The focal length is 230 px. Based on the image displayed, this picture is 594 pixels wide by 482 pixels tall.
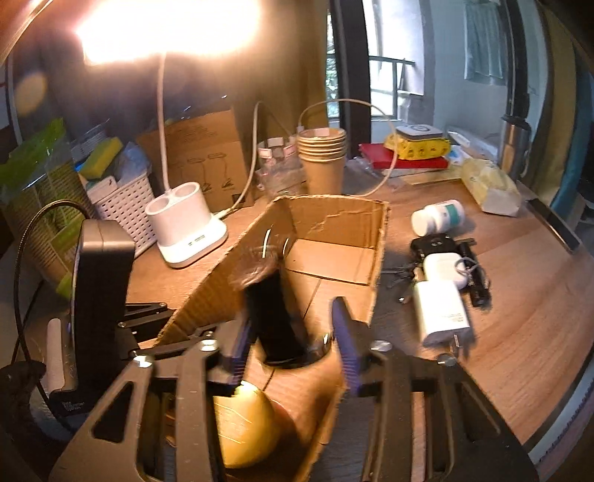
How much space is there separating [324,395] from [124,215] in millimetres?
342

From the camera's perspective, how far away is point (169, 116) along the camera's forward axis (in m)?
0.324

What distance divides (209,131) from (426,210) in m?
0.319

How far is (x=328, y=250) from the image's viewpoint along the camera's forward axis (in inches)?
10.94

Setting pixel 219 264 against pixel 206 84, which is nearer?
pixel 219 264

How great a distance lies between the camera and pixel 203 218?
327 mm

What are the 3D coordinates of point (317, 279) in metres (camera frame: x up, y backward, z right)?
(-0.040, -0.248, 0.026)

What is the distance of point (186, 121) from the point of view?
261 mm

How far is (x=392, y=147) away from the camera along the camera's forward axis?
1.334 ft

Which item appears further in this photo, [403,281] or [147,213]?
[147,213]

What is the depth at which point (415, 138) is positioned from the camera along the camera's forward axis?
35.6 centimetres

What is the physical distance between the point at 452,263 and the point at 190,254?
0.327 meters

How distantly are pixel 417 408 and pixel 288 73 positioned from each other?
0.527m

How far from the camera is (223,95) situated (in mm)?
341

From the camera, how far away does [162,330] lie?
141 millimetres

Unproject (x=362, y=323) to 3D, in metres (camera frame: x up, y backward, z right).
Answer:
(-0.035, -0.093, 0.030)

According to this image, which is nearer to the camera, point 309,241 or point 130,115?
point 309,241

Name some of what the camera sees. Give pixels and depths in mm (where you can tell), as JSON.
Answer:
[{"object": "black cylinder", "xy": [271, 315]}, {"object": "box", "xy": [334, 256], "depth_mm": 268}, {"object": "pill bottle", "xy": [438, 217], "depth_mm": 253}, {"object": "white charger", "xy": [442, 312], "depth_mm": 168}]
